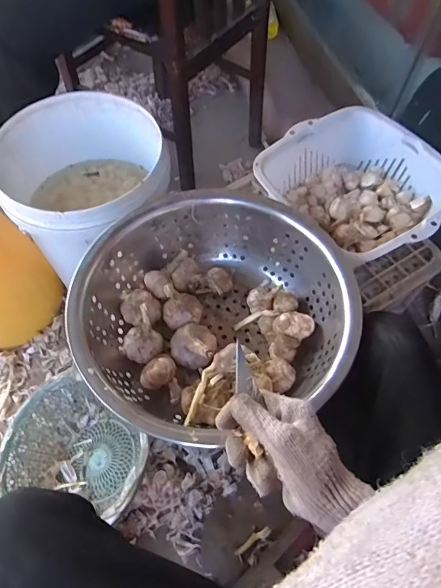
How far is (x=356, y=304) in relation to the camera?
19.78 inches

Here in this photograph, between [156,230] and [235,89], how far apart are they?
3.515 ft

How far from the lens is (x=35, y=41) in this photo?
83.3 cm

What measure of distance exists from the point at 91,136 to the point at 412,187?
0.64m

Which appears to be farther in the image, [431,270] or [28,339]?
[28,339]

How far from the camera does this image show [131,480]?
0.62 meters

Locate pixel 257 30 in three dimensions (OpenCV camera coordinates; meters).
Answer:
(0.087, -0.639, 1.085)

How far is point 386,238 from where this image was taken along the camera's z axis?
0.69m

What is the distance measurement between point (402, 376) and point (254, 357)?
174mm

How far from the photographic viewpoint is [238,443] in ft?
1.13

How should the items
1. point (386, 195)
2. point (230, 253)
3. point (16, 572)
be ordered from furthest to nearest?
1. point (386, 195)
2. point (230, 253)
3. point (16, 572)

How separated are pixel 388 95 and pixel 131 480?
1.06m

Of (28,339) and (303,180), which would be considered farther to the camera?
(28,339)

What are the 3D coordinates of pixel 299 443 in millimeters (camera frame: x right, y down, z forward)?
(64, 122, 309)

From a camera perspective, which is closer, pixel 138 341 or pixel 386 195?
pixel 138 341

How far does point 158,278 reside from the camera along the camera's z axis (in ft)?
1.94

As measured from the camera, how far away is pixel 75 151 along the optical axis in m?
0.87

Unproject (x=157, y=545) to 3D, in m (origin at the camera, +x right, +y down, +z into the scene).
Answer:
(-0.123, 0.489, 0.701)

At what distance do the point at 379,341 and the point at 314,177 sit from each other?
411 mm

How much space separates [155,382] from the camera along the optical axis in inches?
20.25

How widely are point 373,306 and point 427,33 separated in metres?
0.64

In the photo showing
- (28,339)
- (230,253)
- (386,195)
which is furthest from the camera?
(28,339)

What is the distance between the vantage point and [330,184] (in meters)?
0.75
